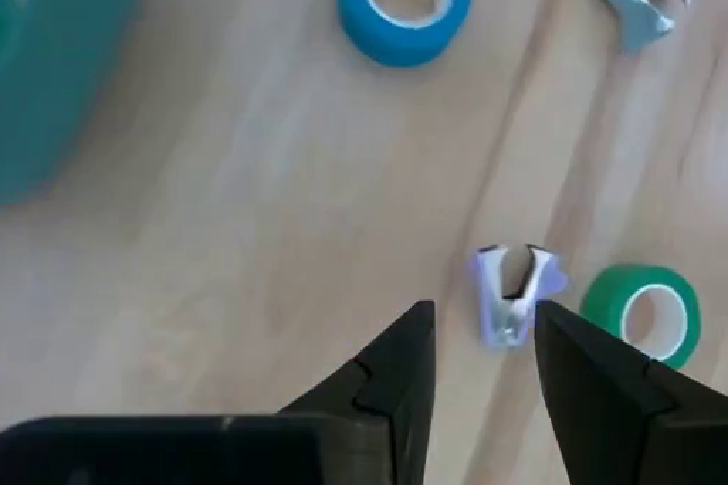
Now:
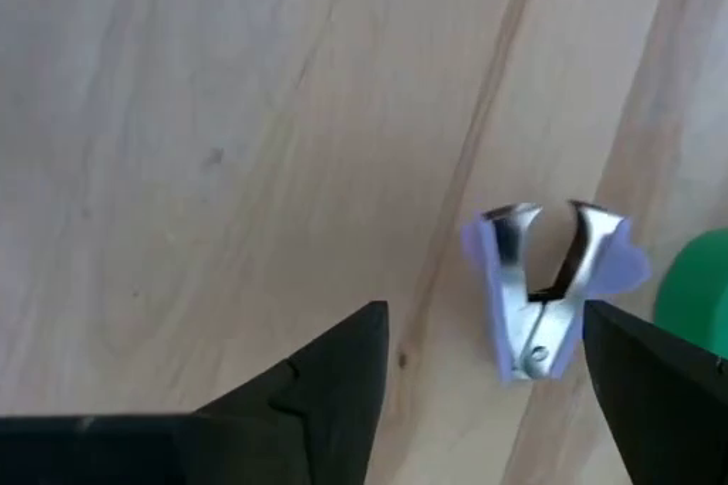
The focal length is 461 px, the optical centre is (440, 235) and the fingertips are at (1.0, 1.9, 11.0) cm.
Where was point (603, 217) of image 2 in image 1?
[543, 254]
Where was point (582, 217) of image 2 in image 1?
[532, 253]
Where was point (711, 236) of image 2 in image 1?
[611, 267]
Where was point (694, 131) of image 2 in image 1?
[602, 210]
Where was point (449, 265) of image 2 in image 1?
[458, 277]
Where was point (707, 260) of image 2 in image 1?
[607, 280]
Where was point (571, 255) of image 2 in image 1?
[526, 275]
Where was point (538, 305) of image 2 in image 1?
[508, 301]
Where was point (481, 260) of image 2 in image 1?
[477, 275]
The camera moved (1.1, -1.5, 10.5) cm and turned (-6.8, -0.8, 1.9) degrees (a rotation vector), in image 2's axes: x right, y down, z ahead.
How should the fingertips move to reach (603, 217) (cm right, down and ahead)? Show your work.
Same point in image 1: (543, 254)
Lens distortion: small
With the camera's turn undone = (543, 254) rotated by (6.8, 0.8, -1.9) degrees = (550, 196)
Shift in x = 550 - 603 = -53 px
Pixels from centre = 550 - 440 = 110 px
Depth = (focal length * move right - pixels from centre * move ahead) / shift = (461 * 1.1 - 110 * 10.5) / (-53) = (507.1 - 1155) / (-53) = -647.9 / (-53) = 12.2 cm
Right of the camera = (x - centre x) * depth / focal length = (603 - 440) * 12.2 / 461 = 4.3 cm
Down from the camera = (y - centre y) * depth / focal length = (217 - 235) * 12.2 / 461 = -0.5 cm
Offset = (right, down, depth) - fingertips = (4.3, -0.5, 12.2) - (1.0, 1.9, 11.0) = (3.3, -2.4, 1.2) cm
Between the fingers? no
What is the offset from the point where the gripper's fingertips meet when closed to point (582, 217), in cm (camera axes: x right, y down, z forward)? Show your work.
Same point in image 1: (532, 253)
Lens distortion: small
With the camera's turn undone = (532, 253) rotated by (6.8, 0.8, -1.9) degrees = (539, 195)
Shift in x = 539 - 582 = -43 px
Pixels from centre = 539 - 440 = 99 px
Depth = (focal length * move right - pixels from centre * move ahead) / shift = (461 * 1.1 - 99 * 10.5) / (-43) = (507.1 - 1039.5) / (-43) = -532.4 / (-43) = 12.4 cm
Right of the camera = (x - centre x) * depth / focal length = (582 - 440) * 12.4 / 461 = 3.8 cm
Down from the camera = (y - centre y) * depth / focal length = (217 - 235) * 12.4 / 461 = -0.5 cm
Offset = (right, down, depth) - fingertips = (3.8, -0.5, 12.4) - (1.0, 1.9, 11.0) = (2.8, -2.4, 1.4) cm
Between the fingers? no
